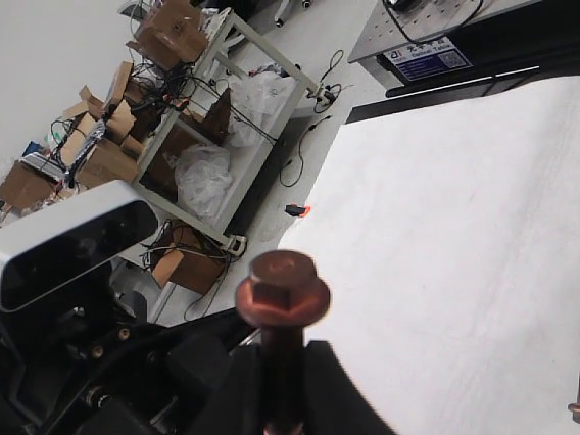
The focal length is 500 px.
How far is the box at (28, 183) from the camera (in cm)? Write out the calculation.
Real size ~ 21.2 cm
Edge pixels: (14, 207), (36, 171)
Size in pixels = sqrt((36 - 14)**2 + (207 - 171)**2) = 42 px
Depth = focal length * real size / size in pixels = 500 * 21.2 / 42 = 252.4 cm
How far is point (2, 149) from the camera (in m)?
3.39
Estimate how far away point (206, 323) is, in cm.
17.2
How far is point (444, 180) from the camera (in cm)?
55.1
